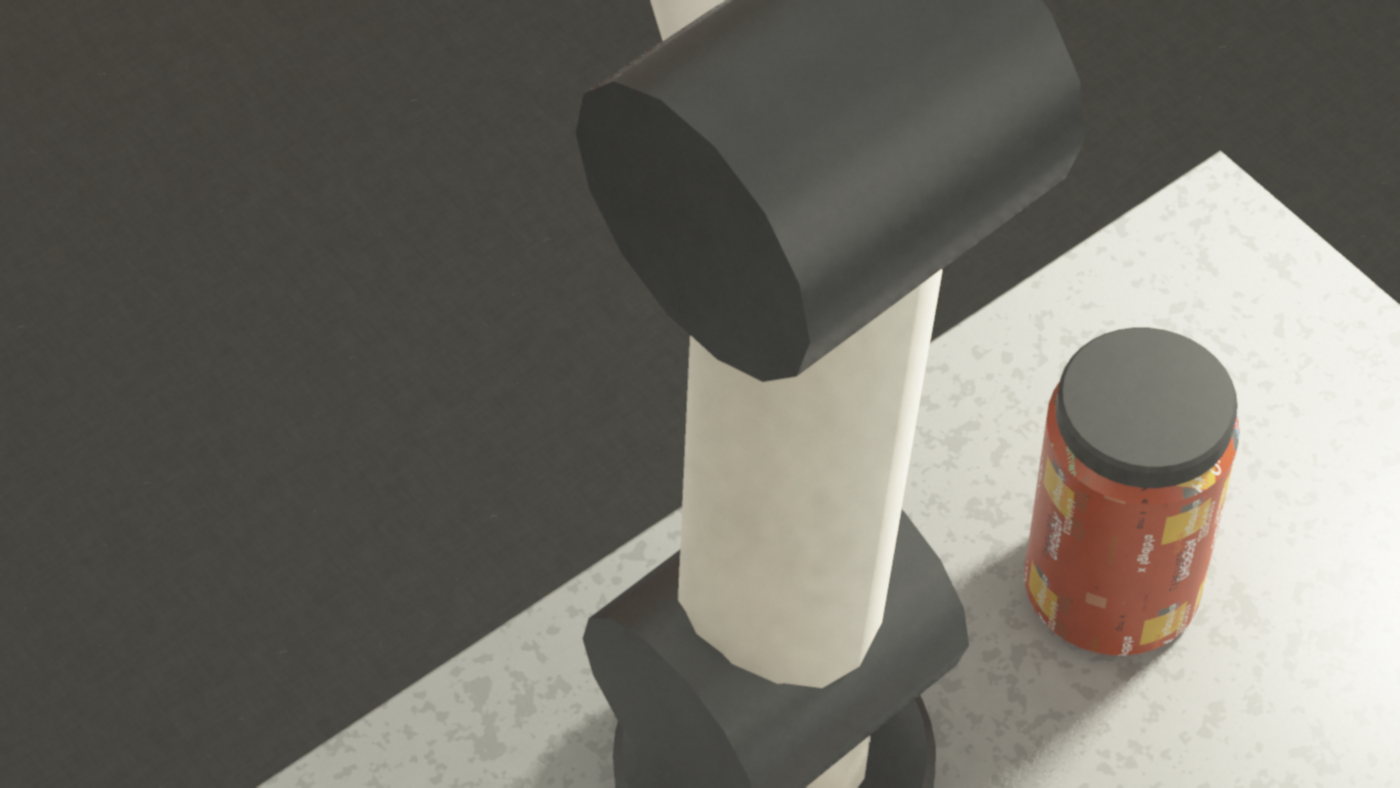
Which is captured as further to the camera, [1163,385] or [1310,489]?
[1310,489]

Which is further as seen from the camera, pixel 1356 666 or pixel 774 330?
pixel 1356 666

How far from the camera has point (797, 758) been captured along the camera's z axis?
1.12m

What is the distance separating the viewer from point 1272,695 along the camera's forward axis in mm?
1284

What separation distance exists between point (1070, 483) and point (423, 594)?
3.835ft

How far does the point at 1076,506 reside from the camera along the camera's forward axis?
1.21 metres

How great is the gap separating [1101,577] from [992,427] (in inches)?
5.74

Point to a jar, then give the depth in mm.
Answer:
[1130, 490], 1189 mm

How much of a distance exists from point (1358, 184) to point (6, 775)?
48.73 inches

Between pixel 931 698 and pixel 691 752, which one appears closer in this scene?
pixel 691 752

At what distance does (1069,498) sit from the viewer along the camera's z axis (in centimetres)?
121.3

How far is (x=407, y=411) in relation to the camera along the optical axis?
2408mm

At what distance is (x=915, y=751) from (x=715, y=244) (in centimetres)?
43.5

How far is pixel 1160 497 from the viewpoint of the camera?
118.9cm

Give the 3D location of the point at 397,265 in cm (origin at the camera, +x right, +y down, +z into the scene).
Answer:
(-25.9, -11.0, 249.7)

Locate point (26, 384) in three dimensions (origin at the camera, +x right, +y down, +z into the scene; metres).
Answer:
(-0.562, -0.008, 2.430)

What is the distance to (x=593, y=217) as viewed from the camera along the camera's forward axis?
252.4 centimetres

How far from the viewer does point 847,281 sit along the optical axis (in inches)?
32.96
